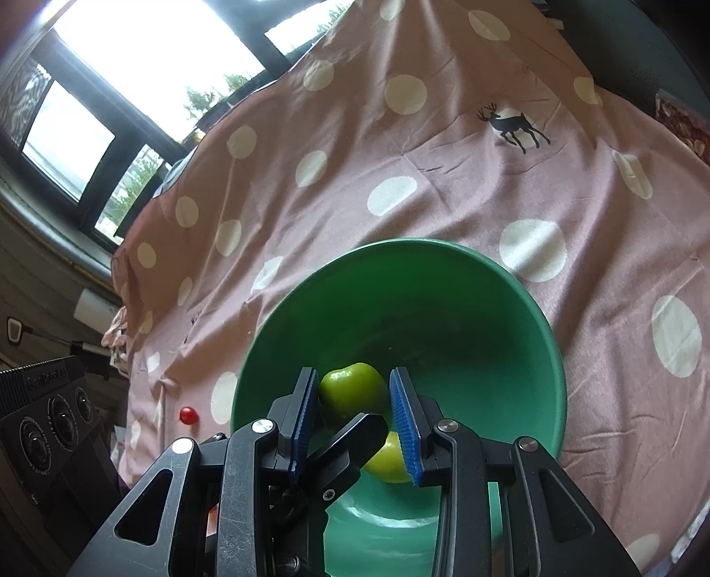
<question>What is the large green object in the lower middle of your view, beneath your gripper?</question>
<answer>Bowl</answer>
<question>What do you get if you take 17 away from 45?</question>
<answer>Taking 17 away from 45 leaves 28.</answer>
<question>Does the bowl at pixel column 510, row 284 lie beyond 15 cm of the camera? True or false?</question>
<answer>False.</answer>
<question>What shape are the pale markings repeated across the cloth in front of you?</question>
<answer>Round to oval</answer>
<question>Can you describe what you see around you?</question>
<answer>My gripper is over a green bowl with a green fruit between its jaws and a yellow-green one just below. The bowl sits on a wrinkled pink cloth with pale spots and a dark deer print, and a small red round object lies to the left. Windows with some greenery outside are at the upper left.</answer>
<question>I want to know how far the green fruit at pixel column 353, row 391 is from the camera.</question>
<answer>Approximately 10.7 cm.</answer>
